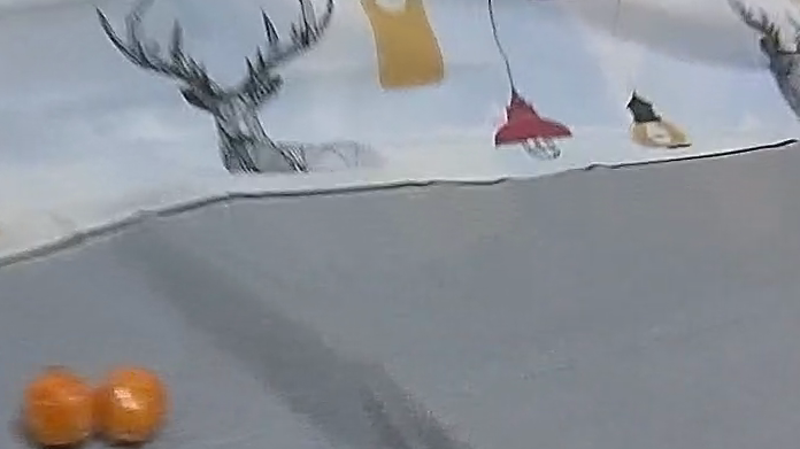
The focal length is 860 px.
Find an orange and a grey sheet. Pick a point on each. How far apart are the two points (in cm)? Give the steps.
Orange: at (53, 412), depth ≈ 40.4 cm
Grey sheet: at (775, 365), depth ≈ 45.5 cm
Offset in the image plane ≈ 40.7 cm
Depth offset = 45.5 - 40.4 = 5.1 cm
Straight-line distance = √(offset in the image plane² + depth offset²) = √(40.7² + 5.1²) = 41.0 cm
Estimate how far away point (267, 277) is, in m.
0.515
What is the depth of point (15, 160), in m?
0.605
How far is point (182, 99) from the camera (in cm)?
63.9
